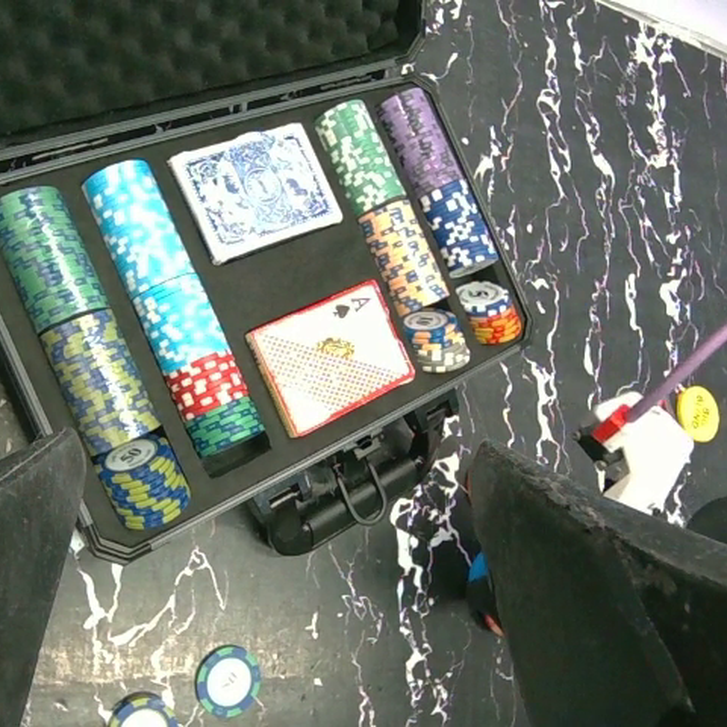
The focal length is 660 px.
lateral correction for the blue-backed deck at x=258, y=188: left
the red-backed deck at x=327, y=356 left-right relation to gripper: right
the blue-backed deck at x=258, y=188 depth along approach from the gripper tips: 243 mm
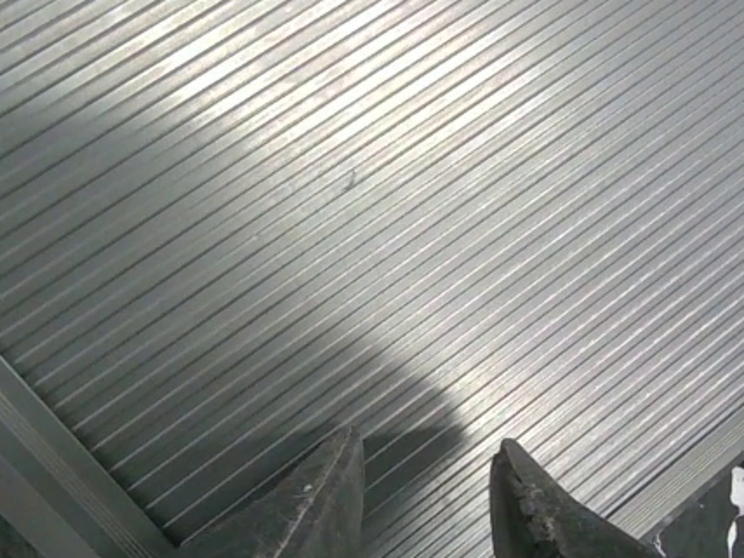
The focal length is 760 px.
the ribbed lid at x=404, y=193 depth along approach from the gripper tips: 32 mm
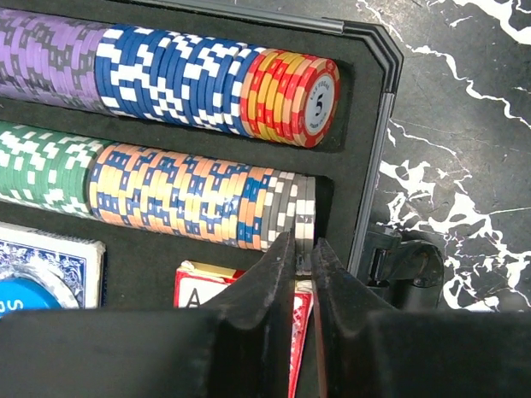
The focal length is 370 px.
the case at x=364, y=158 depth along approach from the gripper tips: 36 mm
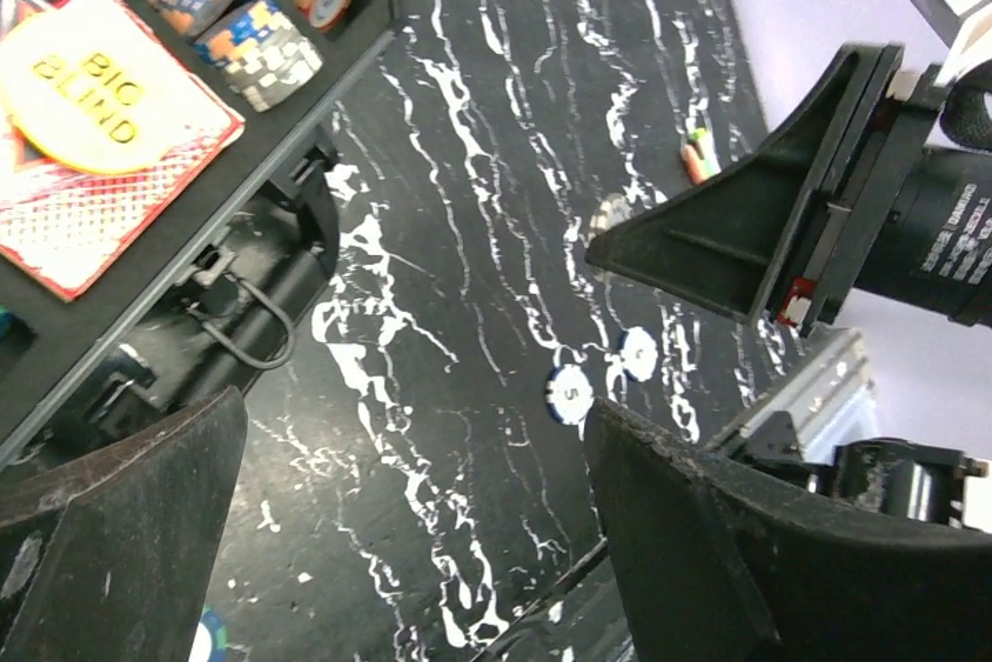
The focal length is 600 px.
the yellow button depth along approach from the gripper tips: 91 mm
